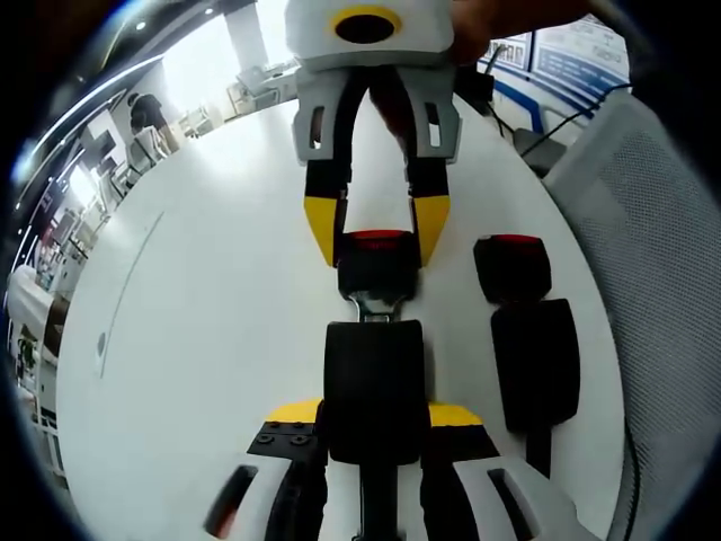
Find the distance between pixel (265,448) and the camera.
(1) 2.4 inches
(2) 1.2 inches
1
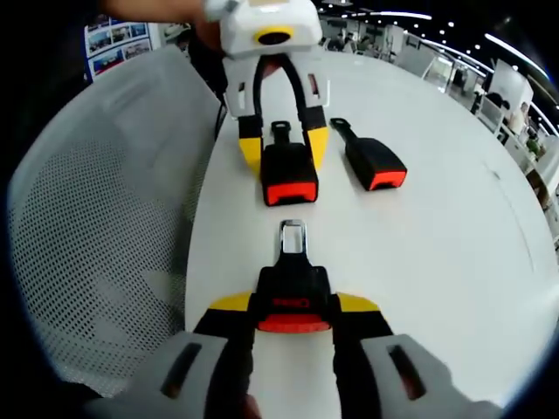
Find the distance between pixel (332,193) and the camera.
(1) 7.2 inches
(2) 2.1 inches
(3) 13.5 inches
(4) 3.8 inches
1
